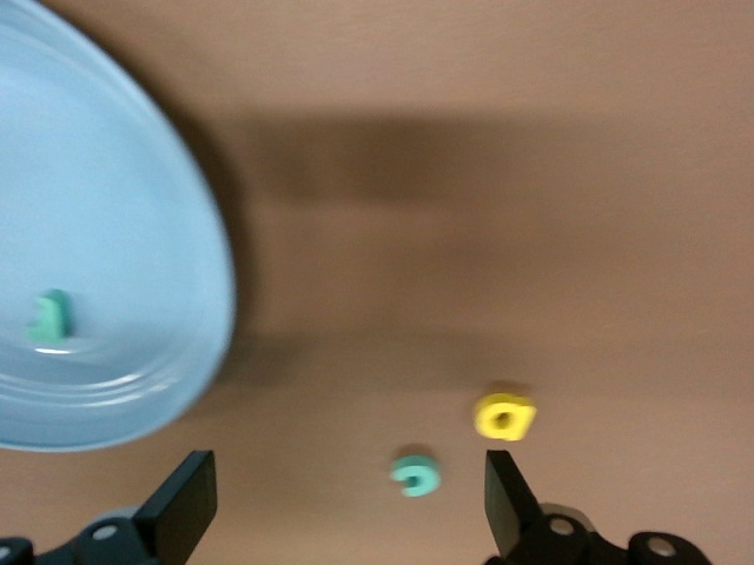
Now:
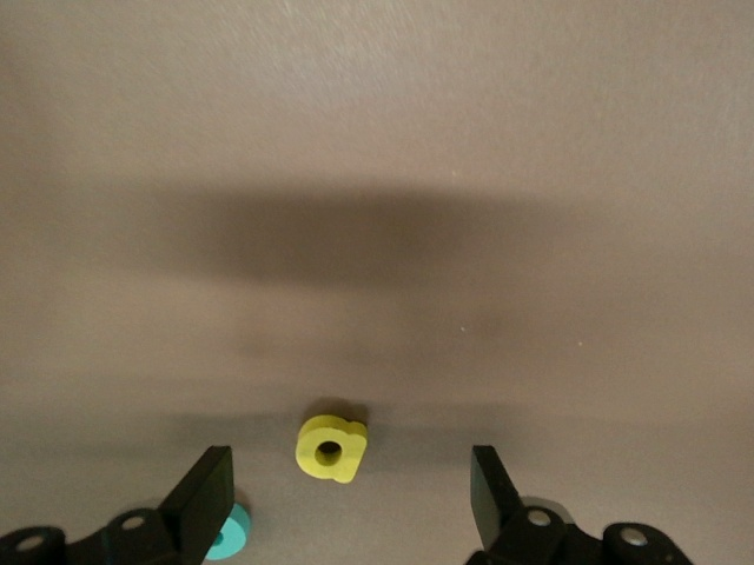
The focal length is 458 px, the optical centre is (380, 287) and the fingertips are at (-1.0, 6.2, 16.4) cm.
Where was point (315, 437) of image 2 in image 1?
[492, 410]
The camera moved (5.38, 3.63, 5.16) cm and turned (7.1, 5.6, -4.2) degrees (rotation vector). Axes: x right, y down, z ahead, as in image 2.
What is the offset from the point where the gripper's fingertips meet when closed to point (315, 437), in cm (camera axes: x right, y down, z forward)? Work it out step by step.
Same point in image 1: (492, 410)
Lens distortion: small
Without the rotation = (492, 410) rotated by (-7.1, -5.6, 4.2) degrees = (438, 477)
Parallax in x = 438 - 315 = 123 px
Pixels from centre = 438 - 380 = 58 px
Depth = (focal length × move right - pixels from centre × move ahead) / parallax = (458 × 5.38 - 58 × 5.16) / 123 = (2464.04 - 299.28) / 123 = 2164.76 / 123 = 17.6 cm
Right of the camera = (x - centre x) × depth / focal length = (315 - 380) × 17.6 / 458 = -2.5 cm
Down from the camera = (y - centre y) × depth / focal length = (437 - 287) × 17.6 / 458 = 5.8 cm
From the fingertips = (right, down, depth) - fingertips = (-2.5, 5.8, 17.6) - (-1.0, 6.2, 16.4) = (-1.5, -0.4, 1.2) cm
If I closed now, would that point be between the fingertips? maybe
